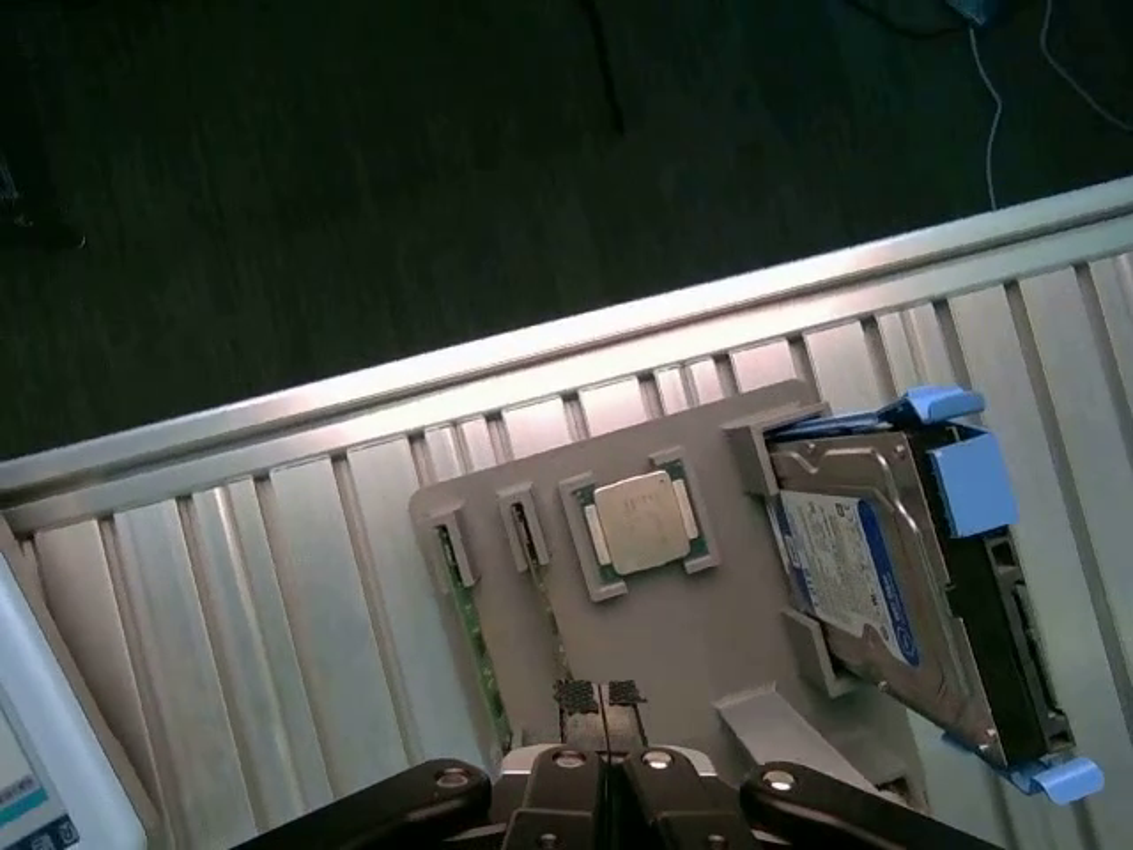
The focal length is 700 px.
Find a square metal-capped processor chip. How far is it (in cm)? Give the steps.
Pixel: (639, 509)
Endpoints: (629, 479), (654, 566)
Apparent span = sqrt((654 - 629)^2 + (566 - 479)^2) = 91 px
True span: about 4.2 cm
Depth = focal length * true span / apparent span = 700 * 4.2 / 91 = 32.3 cm
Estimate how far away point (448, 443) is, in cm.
35.1
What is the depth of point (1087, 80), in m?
1.307
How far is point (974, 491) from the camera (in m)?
0.194
